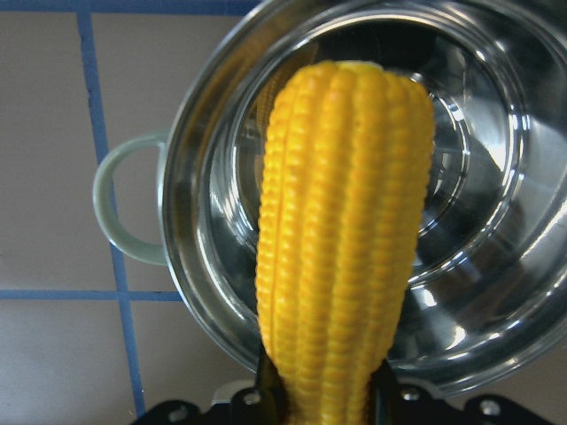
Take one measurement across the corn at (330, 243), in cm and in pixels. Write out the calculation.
Real span ≈ 4.8 cm
Opposite edges: (260, 235), (414, 253)
Span in pixels = sqrt((414 - 260)^2 + (253 - 235)^2) = 155 px
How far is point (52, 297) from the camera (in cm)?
38.0
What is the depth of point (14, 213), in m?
0.346
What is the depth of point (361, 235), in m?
0.115
